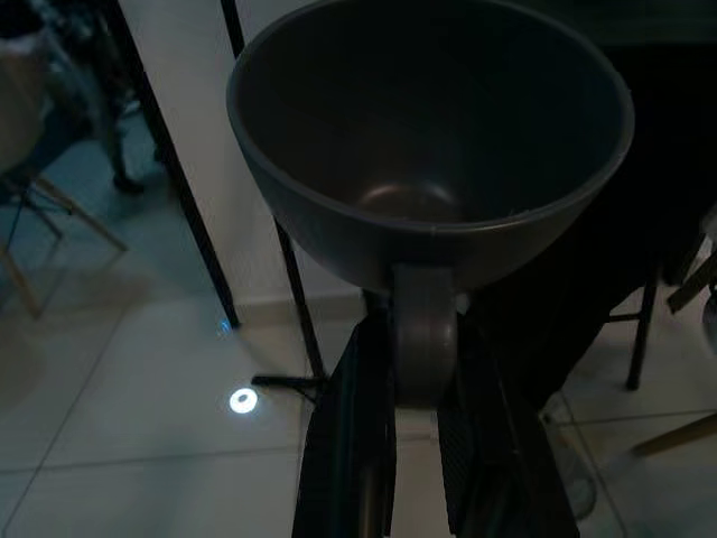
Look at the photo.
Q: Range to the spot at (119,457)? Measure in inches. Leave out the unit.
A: 39
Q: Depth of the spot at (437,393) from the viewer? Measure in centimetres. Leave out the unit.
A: 8
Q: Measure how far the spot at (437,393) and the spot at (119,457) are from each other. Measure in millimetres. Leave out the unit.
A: 1126
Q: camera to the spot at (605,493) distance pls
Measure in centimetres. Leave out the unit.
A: 84
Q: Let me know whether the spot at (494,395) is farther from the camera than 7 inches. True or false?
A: false
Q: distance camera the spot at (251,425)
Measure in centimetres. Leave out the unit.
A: 100
